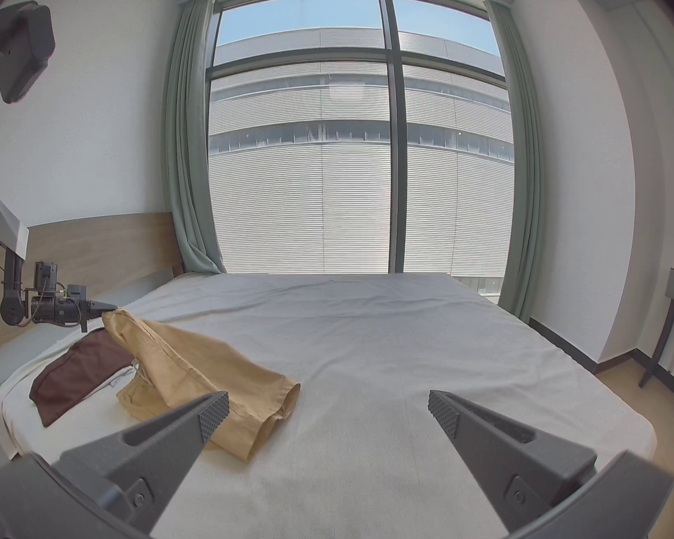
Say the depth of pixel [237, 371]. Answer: 40.4 cm
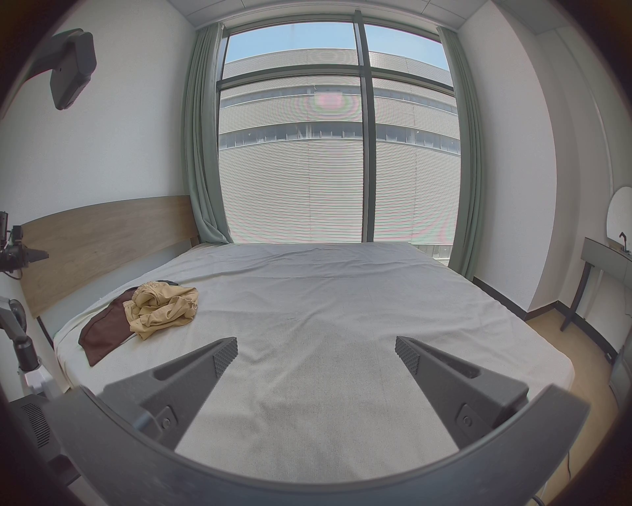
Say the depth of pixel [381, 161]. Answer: 127.4 cm
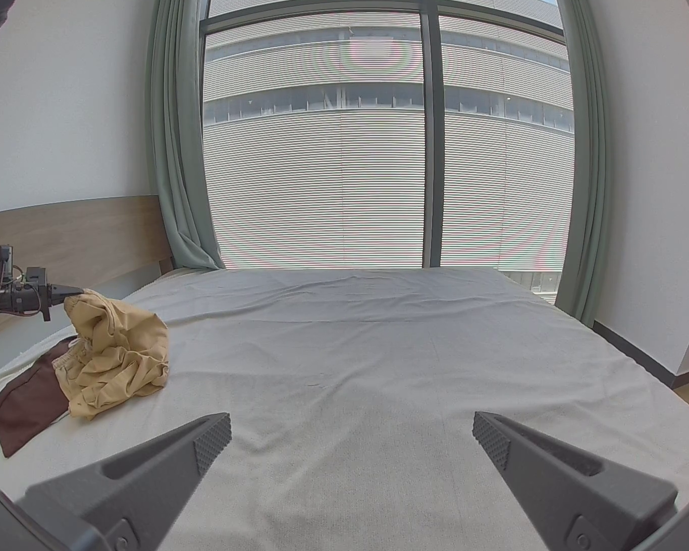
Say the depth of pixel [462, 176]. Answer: 132.4 cm
